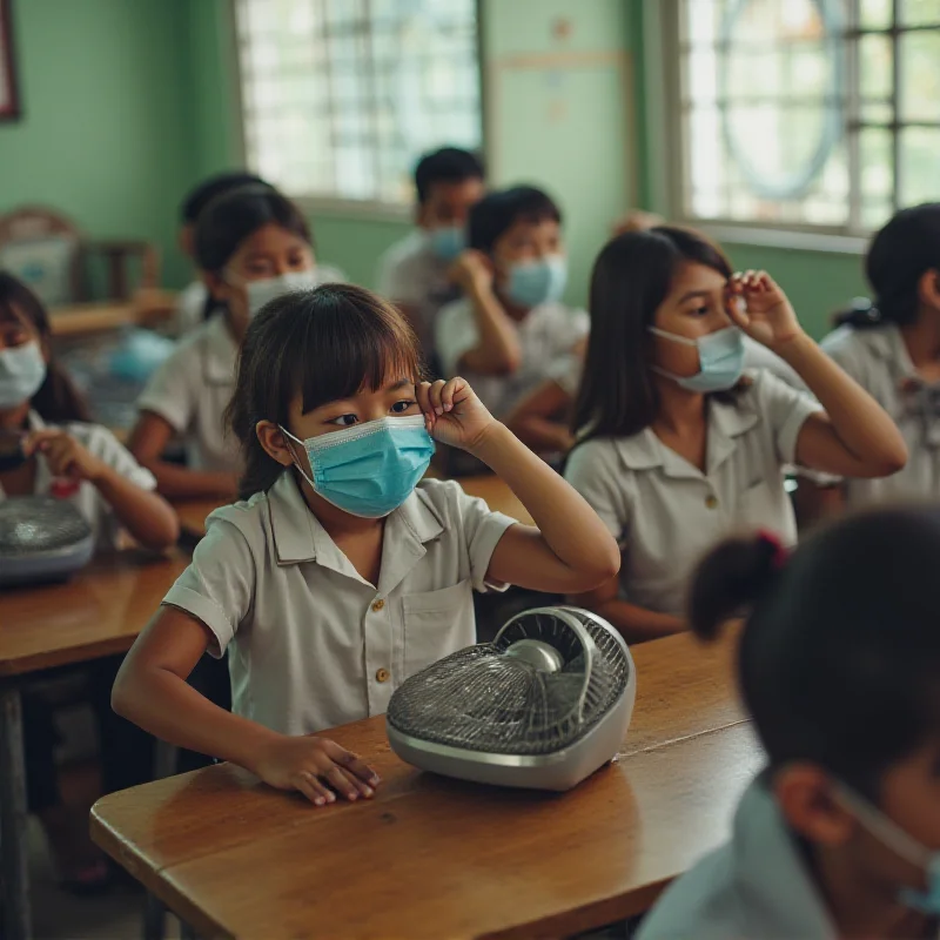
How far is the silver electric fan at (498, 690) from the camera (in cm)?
144.8
